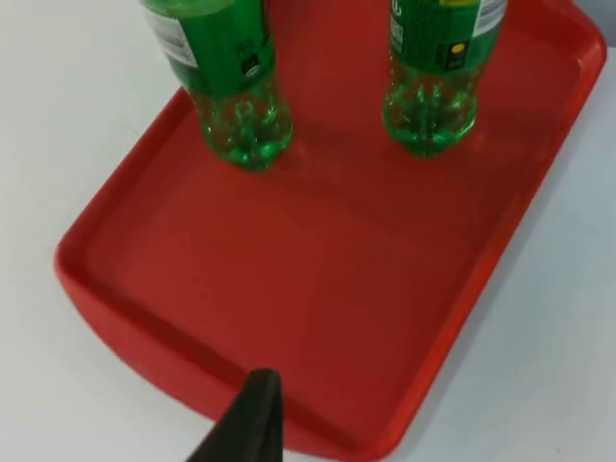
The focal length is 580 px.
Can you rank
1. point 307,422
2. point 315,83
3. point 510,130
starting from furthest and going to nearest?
point 315,83 > point 510,130 > point 307,422

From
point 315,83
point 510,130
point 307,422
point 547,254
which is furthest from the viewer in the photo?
point 315,83

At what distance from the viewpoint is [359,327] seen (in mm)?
370

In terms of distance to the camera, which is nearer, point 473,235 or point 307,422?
point 307,422

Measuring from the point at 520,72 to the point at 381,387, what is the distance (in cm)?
24.7

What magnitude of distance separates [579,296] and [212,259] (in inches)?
9.28

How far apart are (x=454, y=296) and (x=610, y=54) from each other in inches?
8.70

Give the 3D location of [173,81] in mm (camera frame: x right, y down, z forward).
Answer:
(-103, -129, 458)

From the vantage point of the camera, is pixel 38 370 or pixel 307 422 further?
pixel 38 370

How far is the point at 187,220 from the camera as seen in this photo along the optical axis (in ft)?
1.340

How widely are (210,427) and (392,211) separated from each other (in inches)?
7.16

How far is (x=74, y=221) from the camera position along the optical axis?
40.8 cm

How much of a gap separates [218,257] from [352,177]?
0.108 m

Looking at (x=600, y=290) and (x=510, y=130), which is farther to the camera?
(x=510, y=130)

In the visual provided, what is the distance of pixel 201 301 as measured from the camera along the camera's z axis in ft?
1.266

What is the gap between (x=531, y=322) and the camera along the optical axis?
36.3 cm

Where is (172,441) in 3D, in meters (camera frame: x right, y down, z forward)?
(-0.081, 0.117, 0.358)

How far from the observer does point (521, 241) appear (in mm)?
383

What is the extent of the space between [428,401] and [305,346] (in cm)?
8.1

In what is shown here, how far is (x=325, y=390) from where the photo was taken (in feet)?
1.173

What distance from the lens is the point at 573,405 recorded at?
343mm

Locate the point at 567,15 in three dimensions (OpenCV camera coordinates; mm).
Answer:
(181, -162, 412)

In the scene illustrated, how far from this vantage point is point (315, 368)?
363mm
